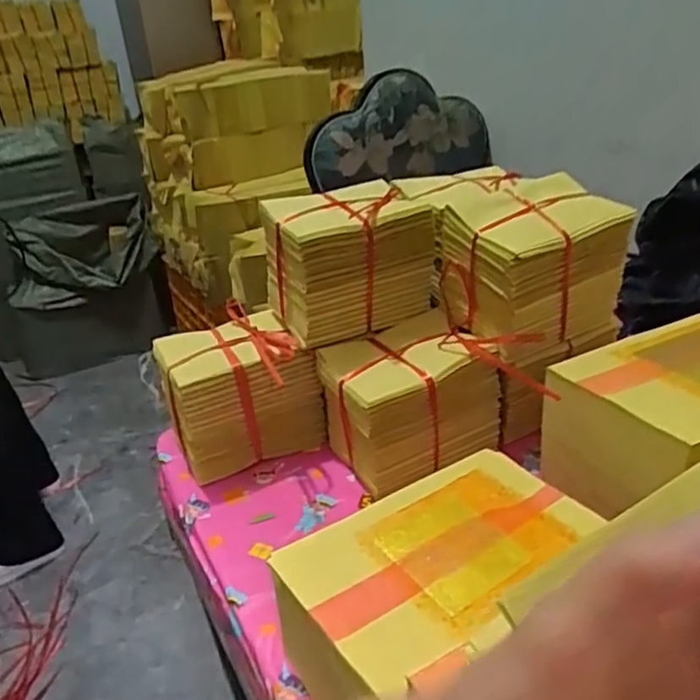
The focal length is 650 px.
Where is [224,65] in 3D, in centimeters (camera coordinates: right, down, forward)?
(-36.8, -83.5, 191.2)

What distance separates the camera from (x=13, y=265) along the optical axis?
2.229 metres

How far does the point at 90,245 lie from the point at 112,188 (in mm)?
242

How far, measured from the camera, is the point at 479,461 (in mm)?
584

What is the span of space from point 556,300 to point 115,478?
156.6 centimetres

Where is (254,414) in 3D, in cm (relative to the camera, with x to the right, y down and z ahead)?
(-10.5, 7.1, 71.5)

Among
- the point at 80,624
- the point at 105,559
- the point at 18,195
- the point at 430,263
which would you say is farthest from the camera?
the point at 18,195

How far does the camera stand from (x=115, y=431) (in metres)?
2.091

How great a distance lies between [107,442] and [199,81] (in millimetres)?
1125

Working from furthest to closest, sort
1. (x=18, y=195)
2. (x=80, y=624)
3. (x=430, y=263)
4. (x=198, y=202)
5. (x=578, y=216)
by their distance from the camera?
(x=18, y=195)
(x=198, y=202)
(x=80, y=624)
(x=430, y=263)
(x=578, y=216)

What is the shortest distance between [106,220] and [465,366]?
1964mm

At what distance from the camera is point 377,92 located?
1.322m

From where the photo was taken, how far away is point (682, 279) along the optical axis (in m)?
0.978

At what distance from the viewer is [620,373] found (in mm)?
609

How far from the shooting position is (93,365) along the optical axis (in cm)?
248.7

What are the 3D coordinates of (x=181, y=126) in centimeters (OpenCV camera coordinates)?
(-55.6, -73.7, 214.7)

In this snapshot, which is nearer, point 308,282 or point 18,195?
point 308,282

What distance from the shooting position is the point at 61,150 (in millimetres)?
2503

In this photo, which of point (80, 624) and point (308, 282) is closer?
point (308, 282)

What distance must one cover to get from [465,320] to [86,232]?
1.987 m

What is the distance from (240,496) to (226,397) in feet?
0.371

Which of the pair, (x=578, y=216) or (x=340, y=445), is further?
(x=340, y=445)

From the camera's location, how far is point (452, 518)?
52.9cm
